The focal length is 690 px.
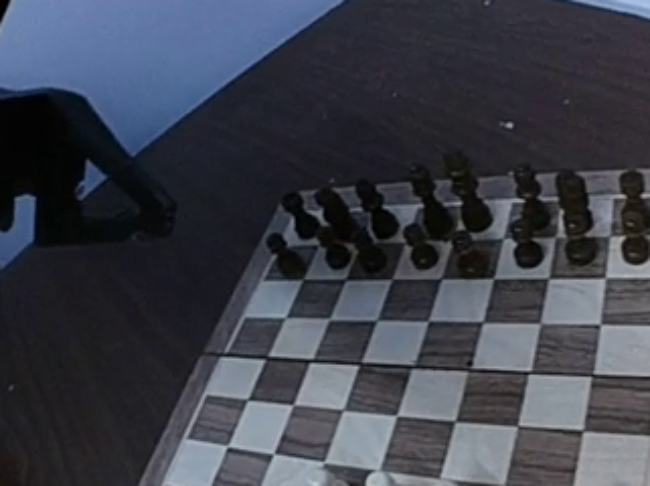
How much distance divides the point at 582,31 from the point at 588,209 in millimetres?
262

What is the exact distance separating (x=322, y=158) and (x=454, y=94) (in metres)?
0.121

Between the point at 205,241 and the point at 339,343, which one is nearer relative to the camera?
the point at 339,343

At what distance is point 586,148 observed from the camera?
442 millimetres

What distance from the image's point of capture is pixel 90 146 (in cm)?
25.9

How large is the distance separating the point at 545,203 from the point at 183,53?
0.522 m

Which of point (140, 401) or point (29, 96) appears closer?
point (29, 96)

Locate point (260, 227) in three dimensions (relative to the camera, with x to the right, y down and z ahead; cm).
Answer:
(-5.0, -1.2, 53.1)

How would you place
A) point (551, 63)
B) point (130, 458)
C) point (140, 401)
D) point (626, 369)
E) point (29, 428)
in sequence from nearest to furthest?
point (626, 369)
point (130, 458)
point (140, 401)
point (29, 428)
point (551, 63)

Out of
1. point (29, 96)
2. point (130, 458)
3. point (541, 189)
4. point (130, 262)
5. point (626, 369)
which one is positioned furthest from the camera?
point (130, 262)

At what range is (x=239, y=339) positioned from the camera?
41.3 cm

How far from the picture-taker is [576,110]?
47.3 centimetres

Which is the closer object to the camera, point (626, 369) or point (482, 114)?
point (626, 369)

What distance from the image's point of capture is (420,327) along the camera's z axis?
14.21 inches

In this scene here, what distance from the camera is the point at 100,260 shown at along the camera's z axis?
60.3 centimetres

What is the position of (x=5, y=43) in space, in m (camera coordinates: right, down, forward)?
(-0.335, -0.216, 0.654)

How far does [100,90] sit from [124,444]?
17.61 inches

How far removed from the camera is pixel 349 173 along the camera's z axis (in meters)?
0.531

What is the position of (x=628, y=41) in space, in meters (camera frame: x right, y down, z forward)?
(0.245, -0.167, 0.507)

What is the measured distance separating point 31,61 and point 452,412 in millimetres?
591

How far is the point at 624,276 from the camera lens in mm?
327

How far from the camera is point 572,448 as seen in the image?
0.905 feet

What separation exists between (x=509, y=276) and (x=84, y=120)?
0.227m
